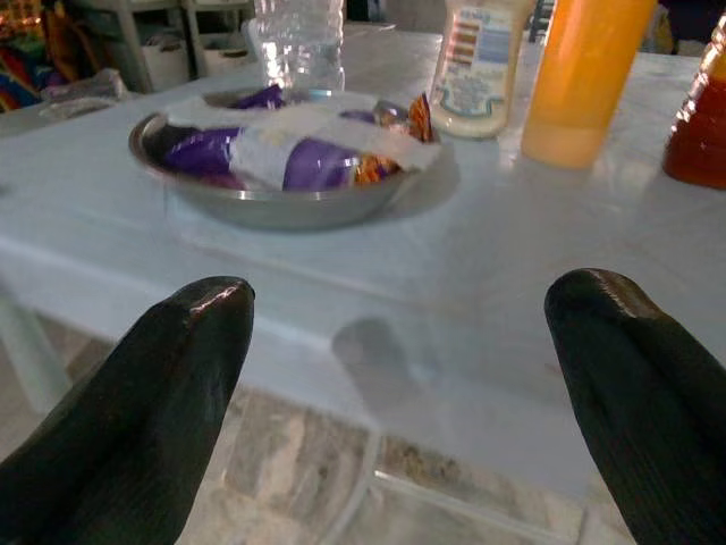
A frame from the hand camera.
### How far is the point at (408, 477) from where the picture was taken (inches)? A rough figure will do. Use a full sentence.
The point at (408, 477) has a depth from the camera of 35 inches.

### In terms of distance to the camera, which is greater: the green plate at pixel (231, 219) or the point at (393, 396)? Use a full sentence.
I'd need a view that shows the green plate, and this one doesn't.

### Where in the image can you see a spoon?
This photo doesn't show any spoon.

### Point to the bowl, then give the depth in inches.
(273, 160), 8 inches

